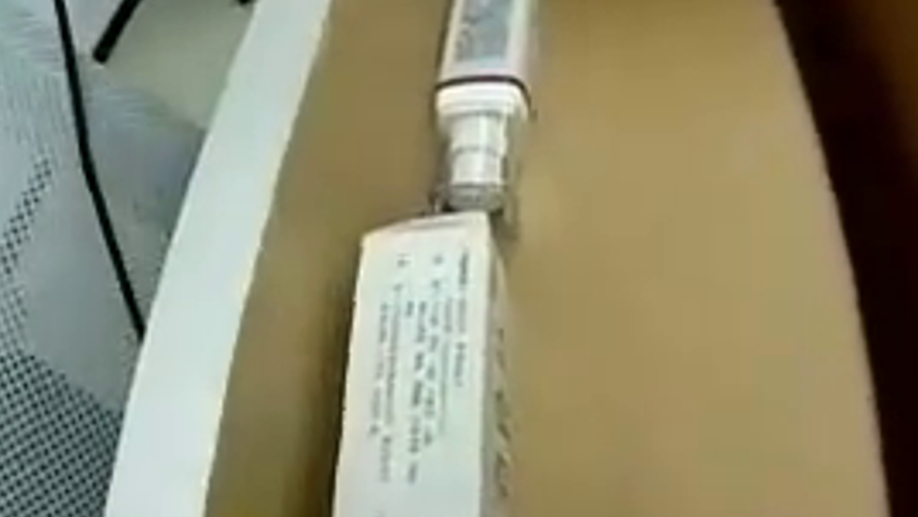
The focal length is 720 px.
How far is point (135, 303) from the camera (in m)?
0.26
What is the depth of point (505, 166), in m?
0.21
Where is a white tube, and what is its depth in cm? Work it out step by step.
Position in the image: (484, 94)
Edges: (438, 71), (530, 78)
Apparent span = sqrt((530 - 438)**2 + (78 - 71)**2) = 92 px
Physical span ~ 2.9 cm
Depth = focal length * physical span / apparent span = 720 * 2.9 / 92 = 22.7 cm
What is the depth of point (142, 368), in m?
0.23
